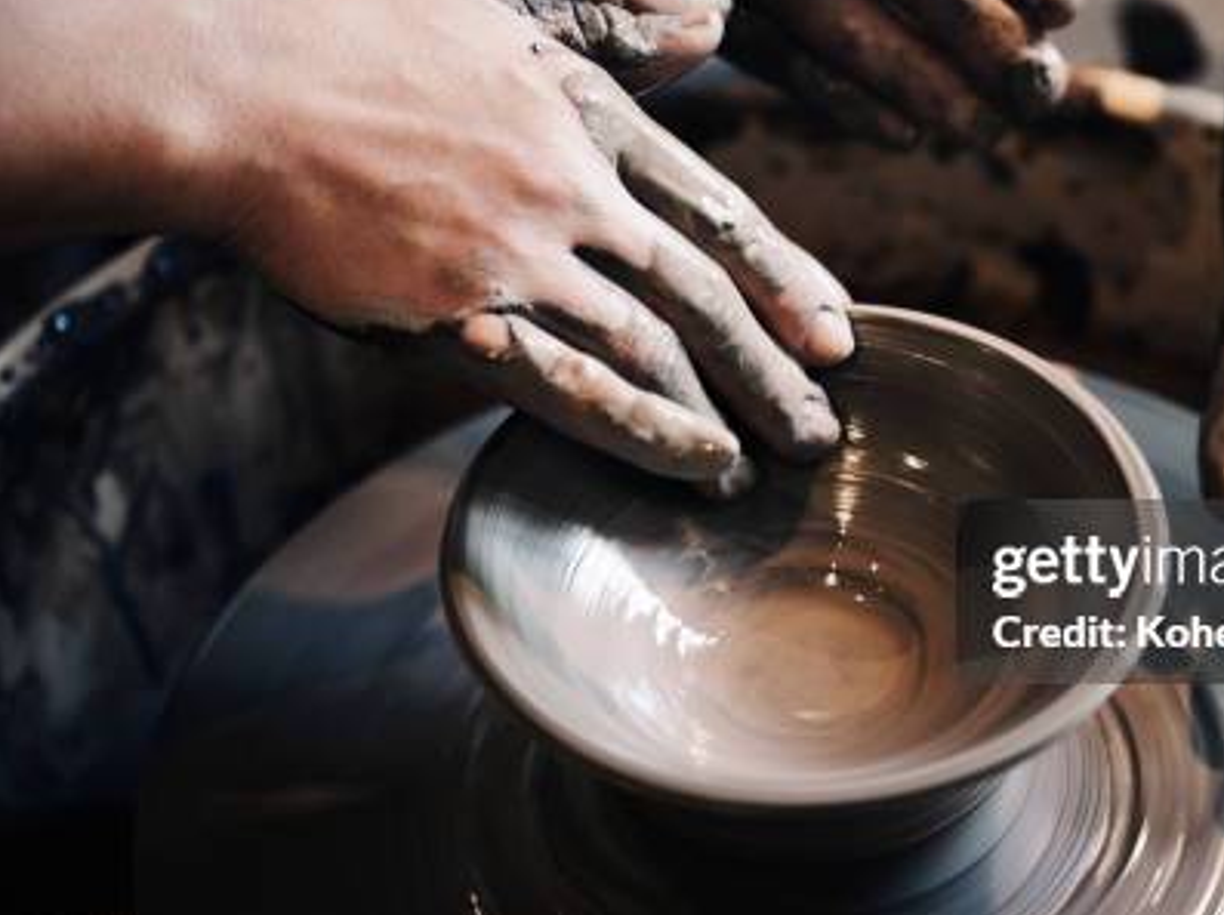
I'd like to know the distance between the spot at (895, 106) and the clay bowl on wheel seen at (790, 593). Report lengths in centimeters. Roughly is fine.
16 cm.
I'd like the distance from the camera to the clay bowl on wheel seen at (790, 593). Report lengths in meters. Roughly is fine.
0.66 m.
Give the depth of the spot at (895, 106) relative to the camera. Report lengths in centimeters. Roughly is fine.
73 cm.
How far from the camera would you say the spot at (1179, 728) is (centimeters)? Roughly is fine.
65 cm.
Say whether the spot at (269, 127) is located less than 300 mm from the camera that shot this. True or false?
False.
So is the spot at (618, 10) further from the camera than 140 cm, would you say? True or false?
False.
